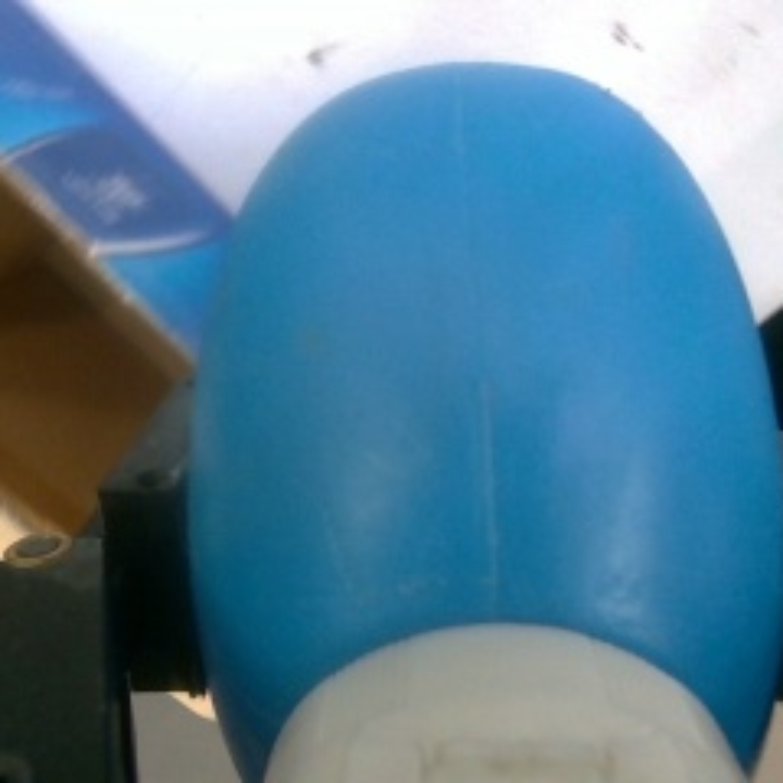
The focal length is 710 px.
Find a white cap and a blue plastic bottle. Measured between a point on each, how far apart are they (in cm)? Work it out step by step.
White cap: at (481, 703), depth ≈ 5.2 cm
Blue plastic bottle: at (491, 455), depth ≈ 6.3 cm
Gap in the image plane ≈ 1.8 cm
Depth gap = 6.3 - 5.2 = 1.1 cm
Straight-line distance = √(gap in the image plane² + depth gap²) = √(1.8² + 1.1²) = 2.1 cm
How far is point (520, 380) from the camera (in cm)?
6.5
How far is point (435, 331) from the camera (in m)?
0.07
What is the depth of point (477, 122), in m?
0.08
